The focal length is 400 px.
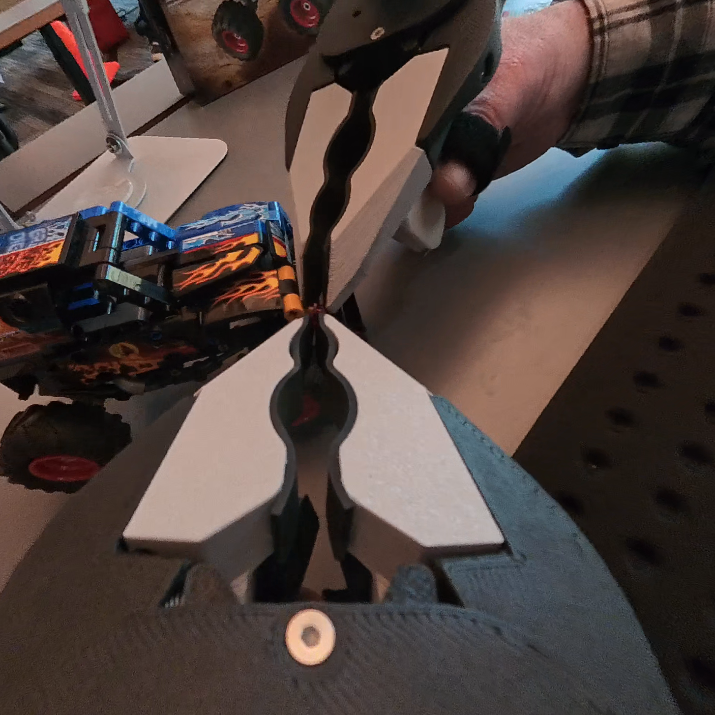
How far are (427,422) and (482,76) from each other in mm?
131

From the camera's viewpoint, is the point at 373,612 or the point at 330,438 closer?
the point at 373,612

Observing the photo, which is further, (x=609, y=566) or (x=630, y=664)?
(x=609, y=566)

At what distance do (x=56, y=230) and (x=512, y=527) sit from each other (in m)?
0.180

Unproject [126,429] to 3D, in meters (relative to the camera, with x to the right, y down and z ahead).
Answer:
(-0.117, 0.037, 0.186)

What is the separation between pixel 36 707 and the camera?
0.039 meters

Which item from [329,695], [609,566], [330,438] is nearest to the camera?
[329,695]

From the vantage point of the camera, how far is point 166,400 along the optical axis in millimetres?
226

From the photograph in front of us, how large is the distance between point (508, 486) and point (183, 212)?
350mm

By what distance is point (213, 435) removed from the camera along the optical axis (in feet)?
0.265

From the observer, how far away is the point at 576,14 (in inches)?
8.07

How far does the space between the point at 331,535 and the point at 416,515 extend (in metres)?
0.021

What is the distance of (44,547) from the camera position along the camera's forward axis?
5.7 centimetres

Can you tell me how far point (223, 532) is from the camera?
63mm

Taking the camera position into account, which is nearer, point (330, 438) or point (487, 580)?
point (487, 580)

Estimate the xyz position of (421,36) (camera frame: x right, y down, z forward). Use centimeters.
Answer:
(2.3, -12.4, 15.9)

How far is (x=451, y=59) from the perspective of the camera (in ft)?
0.484

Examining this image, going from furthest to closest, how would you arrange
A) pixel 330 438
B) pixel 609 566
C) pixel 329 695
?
pixel 330 438 → pixel 609 566 → pixel 329 695

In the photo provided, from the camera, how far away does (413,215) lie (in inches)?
6.67

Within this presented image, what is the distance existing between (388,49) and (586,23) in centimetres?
10.9

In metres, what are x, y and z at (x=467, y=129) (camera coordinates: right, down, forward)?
(0.042, -0.089, 0.164)

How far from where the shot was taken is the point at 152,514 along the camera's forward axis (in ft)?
0.210

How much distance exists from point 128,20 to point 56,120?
5.394 feet
